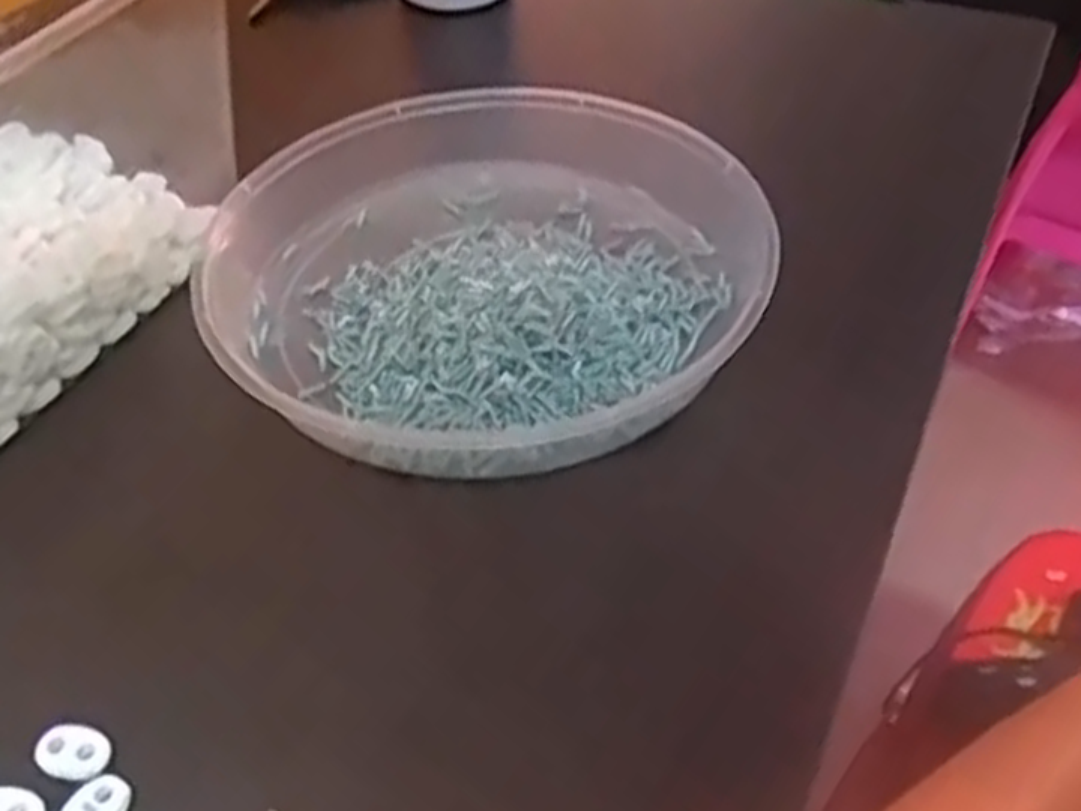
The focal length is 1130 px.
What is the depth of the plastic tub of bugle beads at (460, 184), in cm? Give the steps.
Edges: (190, 305), (782, 254)
True span ≈ 25.9 cm
Span in the image = sqrt((782 - 190)^2 + (305 - 254)^2) = 594 px
Depth = focal length * true span / span in the image = 1130 * 25.9 / 594 = 49.3 cm
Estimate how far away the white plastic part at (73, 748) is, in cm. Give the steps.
Edges: (33, 752), (112, 752)
True span ≈ 2.4 cm
Span in the image = 112 - 33 = 79 px
Depth = focal length * true span / span in the image = 1130 * 2.4 / 79 = 34.3 cm
